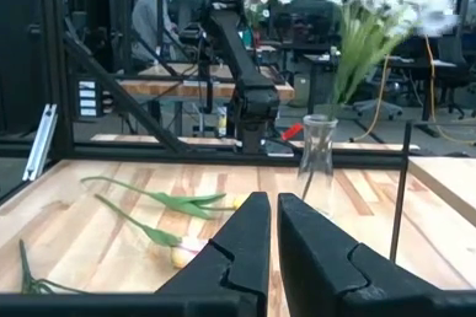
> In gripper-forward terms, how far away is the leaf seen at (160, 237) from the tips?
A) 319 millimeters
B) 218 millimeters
A)
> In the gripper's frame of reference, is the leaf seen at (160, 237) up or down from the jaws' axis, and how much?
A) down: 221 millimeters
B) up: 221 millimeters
A)
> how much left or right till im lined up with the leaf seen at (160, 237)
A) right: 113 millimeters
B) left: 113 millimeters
B)
